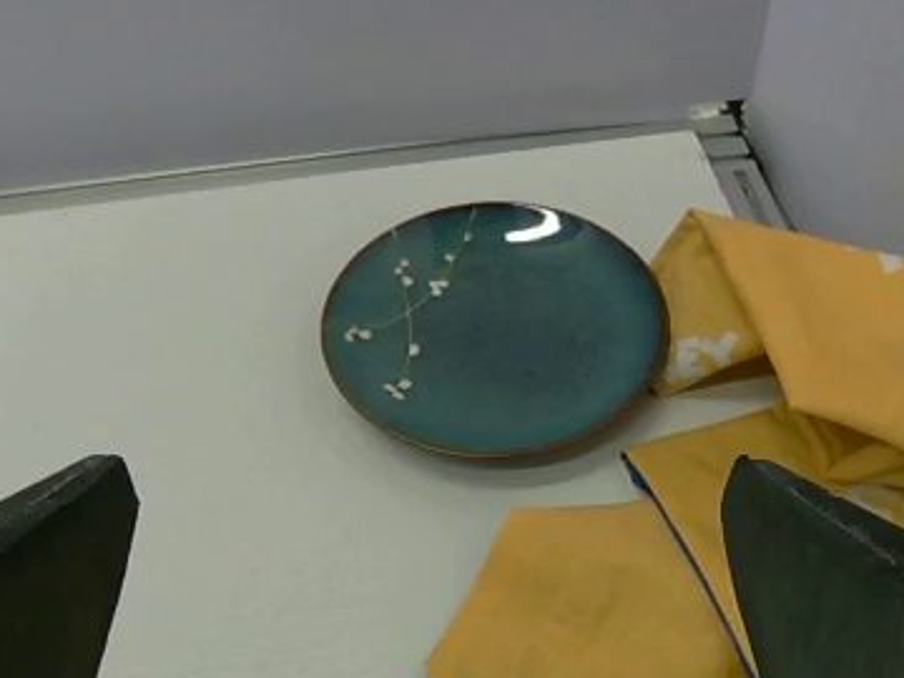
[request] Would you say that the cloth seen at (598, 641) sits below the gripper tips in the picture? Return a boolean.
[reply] True.
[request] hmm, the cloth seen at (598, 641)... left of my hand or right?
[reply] The cloth lies to the gripper's right.
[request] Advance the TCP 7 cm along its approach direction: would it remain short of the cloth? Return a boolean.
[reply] True
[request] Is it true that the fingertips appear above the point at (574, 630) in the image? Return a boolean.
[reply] True.
